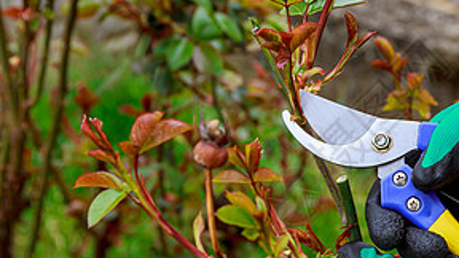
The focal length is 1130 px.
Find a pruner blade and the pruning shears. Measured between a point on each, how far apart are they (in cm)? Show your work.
Pruner blade: at (353, 134), depth ~ 61.5 cm
Pruning shears: at (426, 206), depth ~ 60.6 cm
Difference across the image ~ 5.5 cm
Depth difference = 61.5 - 60.6 = 0.9 cm
Total distance = sqrt(difference across the image**2 + depth difference**2) = sqrt(5.5**2 + 0.9**2) = 5.6 cm
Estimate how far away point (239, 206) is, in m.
0.592
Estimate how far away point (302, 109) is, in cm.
59.0
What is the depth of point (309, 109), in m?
0.598
